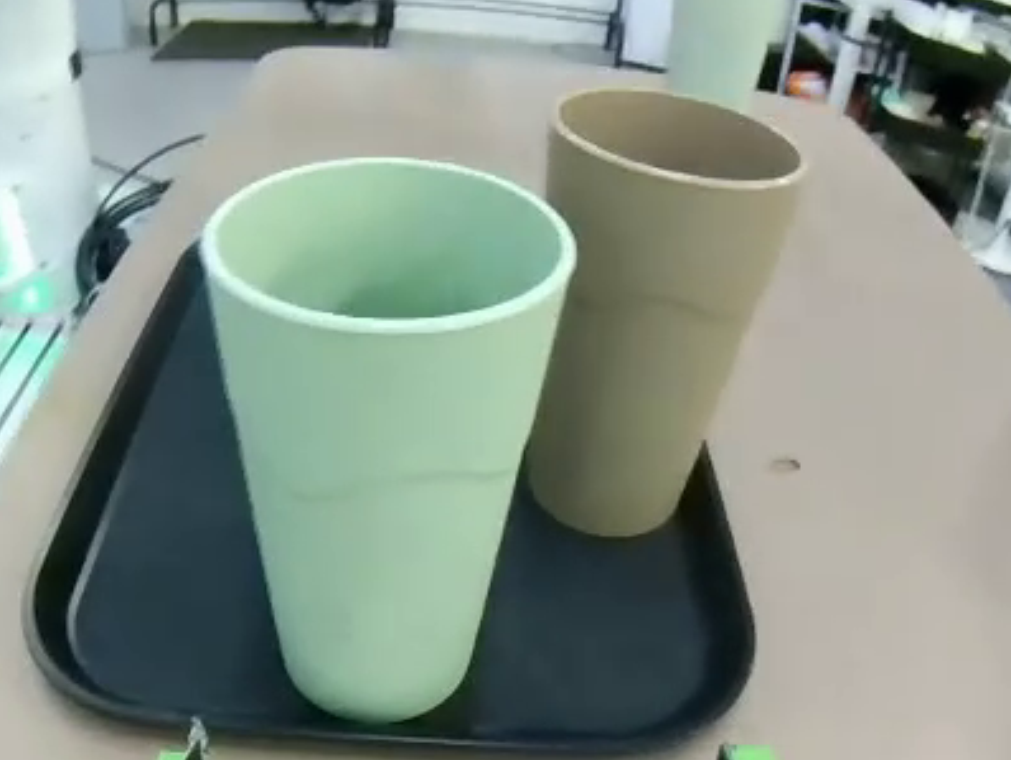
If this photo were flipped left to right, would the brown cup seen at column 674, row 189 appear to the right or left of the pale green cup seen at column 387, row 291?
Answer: left
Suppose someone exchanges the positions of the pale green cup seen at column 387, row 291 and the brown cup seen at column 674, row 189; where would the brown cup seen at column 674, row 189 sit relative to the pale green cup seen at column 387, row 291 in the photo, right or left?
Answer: left
